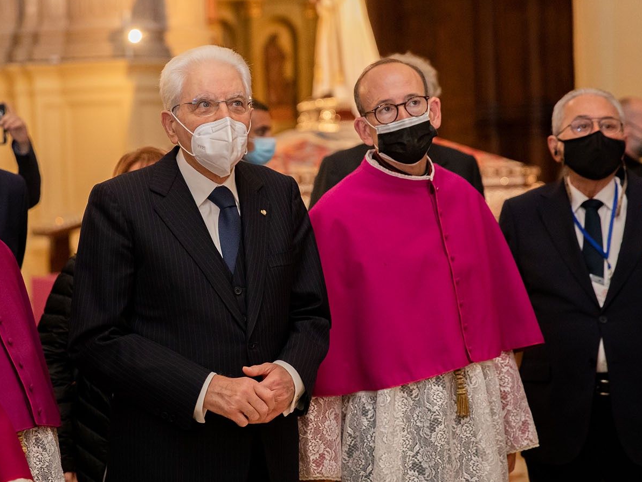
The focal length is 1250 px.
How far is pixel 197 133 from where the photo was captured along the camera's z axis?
9.67 feet

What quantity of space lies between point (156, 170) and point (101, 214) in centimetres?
19

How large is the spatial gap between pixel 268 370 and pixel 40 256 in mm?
7546

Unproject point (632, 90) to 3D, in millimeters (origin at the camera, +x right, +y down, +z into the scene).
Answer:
(1586, -768, 6451)

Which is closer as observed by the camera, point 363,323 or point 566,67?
point 363,323

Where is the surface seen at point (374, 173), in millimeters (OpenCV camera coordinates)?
(147, -186, 3451)

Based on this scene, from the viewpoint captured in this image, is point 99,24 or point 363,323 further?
point 99,24

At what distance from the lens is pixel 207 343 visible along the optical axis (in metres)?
2.89

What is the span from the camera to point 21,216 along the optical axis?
3.87 m

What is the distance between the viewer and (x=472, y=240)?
11.5ft

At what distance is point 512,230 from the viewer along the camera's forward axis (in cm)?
406

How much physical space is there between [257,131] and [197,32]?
401 cm

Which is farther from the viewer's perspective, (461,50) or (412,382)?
(461,50)

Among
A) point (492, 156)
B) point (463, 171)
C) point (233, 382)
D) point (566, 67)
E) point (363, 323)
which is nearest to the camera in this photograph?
point (233, 382)

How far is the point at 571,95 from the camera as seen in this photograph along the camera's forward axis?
158 inches

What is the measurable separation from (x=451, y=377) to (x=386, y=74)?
84 centimetres

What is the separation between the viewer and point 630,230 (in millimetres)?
3948

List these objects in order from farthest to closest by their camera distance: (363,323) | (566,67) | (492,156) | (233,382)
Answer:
(566,67), (492,156), (363,323), (233,382)

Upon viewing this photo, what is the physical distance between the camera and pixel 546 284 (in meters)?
3.95

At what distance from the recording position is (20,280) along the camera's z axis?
306 centimetres

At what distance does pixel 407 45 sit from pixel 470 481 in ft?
40.4

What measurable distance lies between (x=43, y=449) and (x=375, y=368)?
2.89 feet

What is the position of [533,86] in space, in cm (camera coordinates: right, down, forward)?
(218, -158, 1289)
